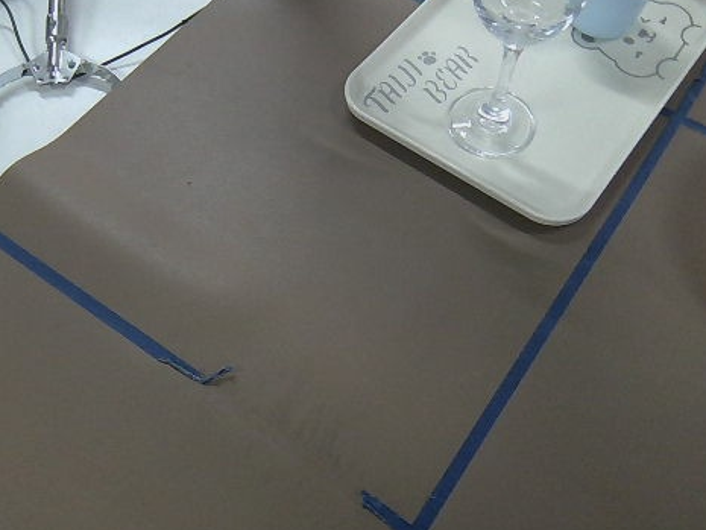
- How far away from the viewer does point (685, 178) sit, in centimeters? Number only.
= 55.6
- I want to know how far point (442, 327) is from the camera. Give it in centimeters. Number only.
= 48.9
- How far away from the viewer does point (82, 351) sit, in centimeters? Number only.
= 47.5
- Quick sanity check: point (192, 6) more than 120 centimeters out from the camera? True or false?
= False
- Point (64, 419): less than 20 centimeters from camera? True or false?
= False
